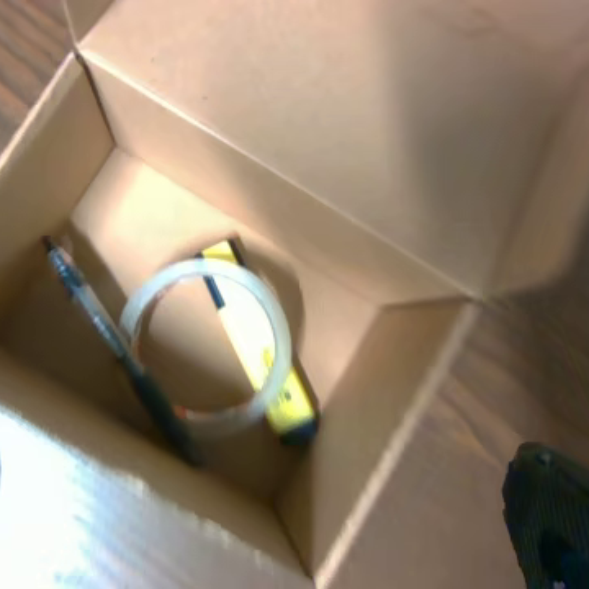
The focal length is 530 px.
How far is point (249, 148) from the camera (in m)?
0.21
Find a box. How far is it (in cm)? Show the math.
Location: (372, 133)
Endpoints: (59, 70), (477, 302)
Span in the image = √((477 − 59)² + (302 − 70)²) = 478 px
True span ≈ 19.1 cm
Depth = focal length × true span / span in the image = 530 × 19.1 / 478 = 21.2 cm
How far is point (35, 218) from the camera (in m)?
0.25
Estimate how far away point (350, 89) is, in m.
0.22
